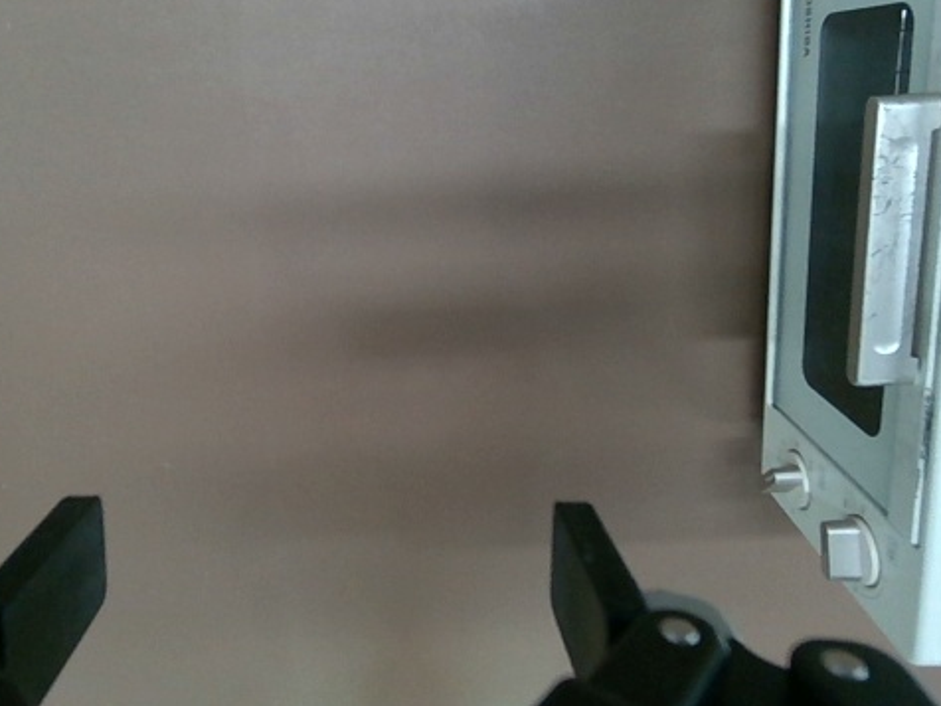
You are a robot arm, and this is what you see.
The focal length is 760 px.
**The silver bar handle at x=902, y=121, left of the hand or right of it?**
Should be right.

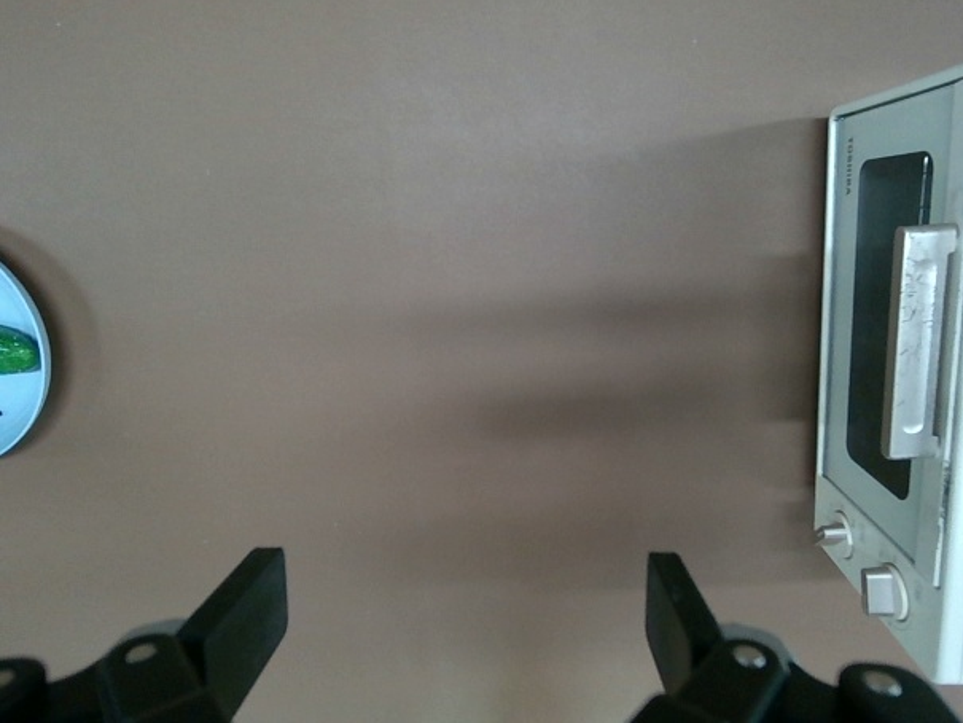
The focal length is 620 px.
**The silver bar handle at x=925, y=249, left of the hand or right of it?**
Should be right.

